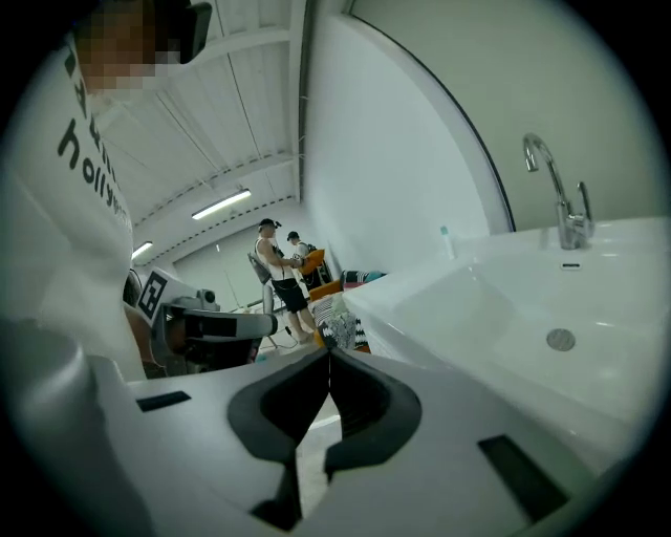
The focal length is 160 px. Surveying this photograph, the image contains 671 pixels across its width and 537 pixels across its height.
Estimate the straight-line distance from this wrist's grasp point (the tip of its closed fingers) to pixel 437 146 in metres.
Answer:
0.725

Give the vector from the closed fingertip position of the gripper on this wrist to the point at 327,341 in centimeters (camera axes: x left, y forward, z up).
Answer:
(2.5, 77.4, -36.4)

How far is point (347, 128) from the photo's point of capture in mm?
897

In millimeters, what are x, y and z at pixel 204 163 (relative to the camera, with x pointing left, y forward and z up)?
(1845, 1649, 1546)

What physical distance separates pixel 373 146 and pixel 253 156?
2.250m

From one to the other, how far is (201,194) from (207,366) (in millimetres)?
3065

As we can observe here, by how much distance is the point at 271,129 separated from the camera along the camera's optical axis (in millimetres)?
1660

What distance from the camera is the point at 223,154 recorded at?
1.707m

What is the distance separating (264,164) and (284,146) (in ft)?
1.419

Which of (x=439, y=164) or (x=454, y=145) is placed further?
(x=439, y=164)

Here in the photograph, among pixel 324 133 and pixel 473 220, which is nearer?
pixel 473 220

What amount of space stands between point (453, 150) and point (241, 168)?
9.298 ft

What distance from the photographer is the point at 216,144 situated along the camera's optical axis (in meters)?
1.463

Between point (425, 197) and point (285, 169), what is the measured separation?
2.973m

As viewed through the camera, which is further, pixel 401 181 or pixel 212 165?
pixel 212 165

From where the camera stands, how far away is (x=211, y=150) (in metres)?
1.513

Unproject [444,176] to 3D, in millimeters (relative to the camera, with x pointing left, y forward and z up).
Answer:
(-419, 475, 353)

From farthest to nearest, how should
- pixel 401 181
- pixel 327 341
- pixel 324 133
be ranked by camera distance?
pixel 324 133
pixel 327 341
pixel 401 181

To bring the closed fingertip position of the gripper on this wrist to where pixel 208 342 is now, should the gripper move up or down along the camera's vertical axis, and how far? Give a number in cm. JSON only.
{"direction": "down", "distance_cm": 2.7}

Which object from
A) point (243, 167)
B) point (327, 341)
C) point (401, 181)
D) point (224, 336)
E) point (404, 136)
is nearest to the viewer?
point (224, 336)

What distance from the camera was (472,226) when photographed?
0.446m

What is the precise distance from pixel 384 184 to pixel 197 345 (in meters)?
1.018

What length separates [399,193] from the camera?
74.5cm

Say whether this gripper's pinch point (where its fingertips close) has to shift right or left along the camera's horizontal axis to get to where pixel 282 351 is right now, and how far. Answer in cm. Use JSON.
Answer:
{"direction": "left", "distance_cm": 62.7}

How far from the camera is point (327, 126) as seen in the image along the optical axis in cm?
113.9

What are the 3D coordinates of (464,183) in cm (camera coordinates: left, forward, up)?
(-45.0, 40.8, 29.8)

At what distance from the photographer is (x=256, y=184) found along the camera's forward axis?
2.771 metres
